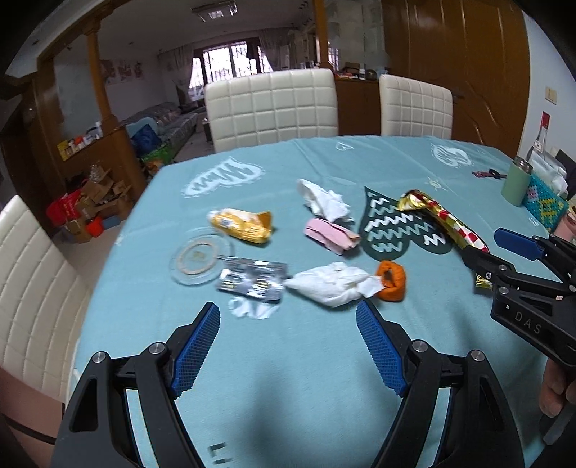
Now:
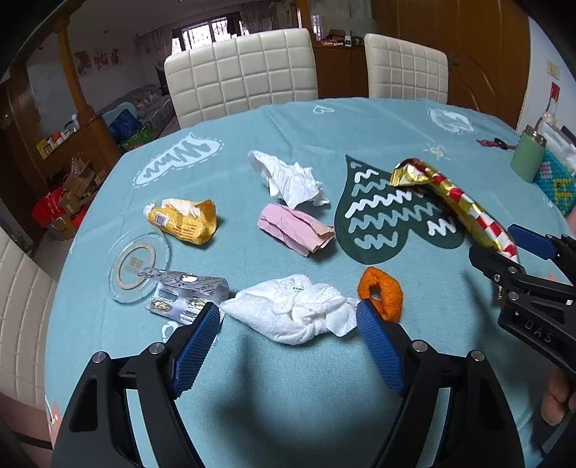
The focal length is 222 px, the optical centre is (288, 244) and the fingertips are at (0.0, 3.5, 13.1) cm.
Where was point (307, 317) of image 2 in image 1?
[346, 284]
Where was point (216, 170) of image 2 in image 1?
[262, 190]
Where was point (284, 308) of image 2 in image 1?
[330, 280]
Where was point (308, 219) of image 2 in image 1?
[342, 228]
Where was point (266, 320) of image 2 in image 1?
[320, 287]
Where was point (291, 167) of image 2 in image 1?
[328, 193]
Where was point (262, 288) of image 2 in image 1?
[312, 271]
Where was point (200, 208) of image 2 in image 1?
[259, 217]
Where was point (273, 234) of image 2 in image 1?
[316, 239]
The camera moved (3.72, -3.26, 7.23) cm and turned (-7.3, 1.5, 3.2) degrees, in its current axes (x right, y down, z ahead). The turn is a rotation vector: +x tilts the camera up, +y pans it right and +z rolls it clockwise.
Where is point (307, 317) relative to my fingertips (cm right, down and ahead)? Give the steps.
In image 1: (346, 284)
Lens distortion: small
Corrected for the turn = (346, 284) rotated by (7.3, -1.5, -3.2) degrees = (340, 252)
Disparity in y = 252 - 317 = -65 px
Pixels from centre = 252 - 244 = 8 px
Depth = (focal length * move down - pixels from centre * move ahead) / disparity = (222 * (-3.26) - 8 * 7.23) / (-65) = (-723.72 - 57.84) / (-65) = -781.56 / (-65) = 12.0 cm
Right of the camera ~ 1.1 cm
Down from the camera ~ 4.1 cm
Offset = (right, down, depth) - fingertips = (1.1, 4.1, 12.0) - (0.0, 3.5, 13.1) = (1.1, 0.6, -1.1) cm
Between the fingers? yes
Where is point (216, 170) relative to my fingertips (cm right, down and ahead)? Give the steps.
In image 1: (262, 190)
Lens distortion: too large to triangulate
Depth ~ 27.1 cm
Right of the camera ~ -9.5 cm
Down from the camera ~ -9.9 cm
Offset = (right, down, depth) - fingertips = (-9.5, -9.9, 27.1) - (0.0, 3.5, 13.1) = (-9.5, -13.4, 14.0) cm
Between the fingers? no
